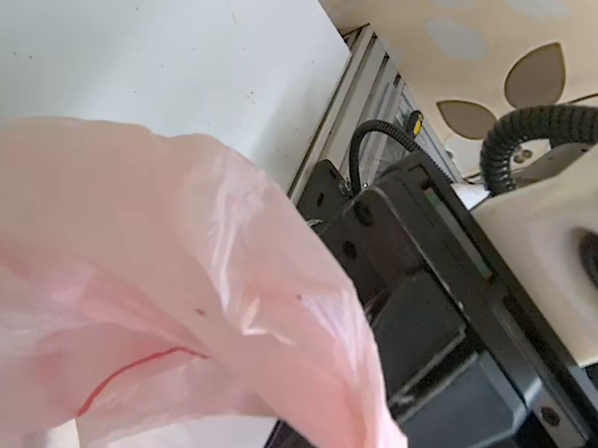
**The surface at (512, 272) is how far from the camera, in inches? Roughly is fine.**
6 inches

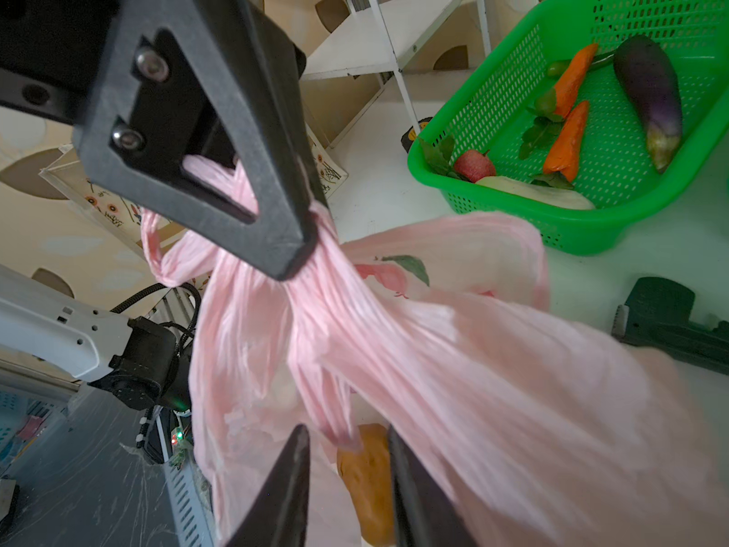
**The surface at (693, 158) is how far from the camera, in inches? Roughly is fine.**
9 inches

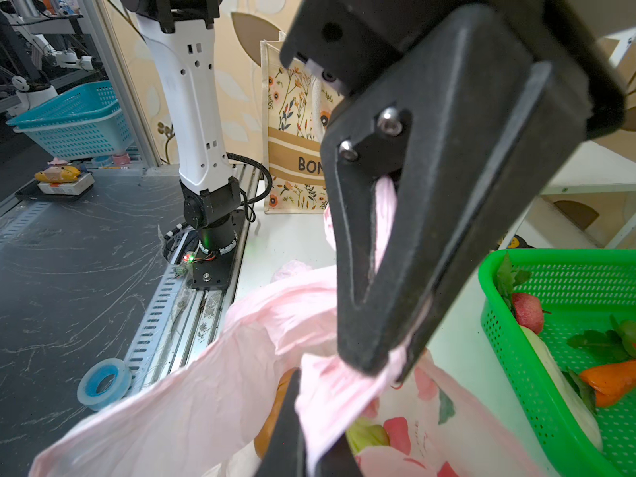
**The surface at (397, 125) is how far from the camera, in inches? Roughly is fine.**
3 inches

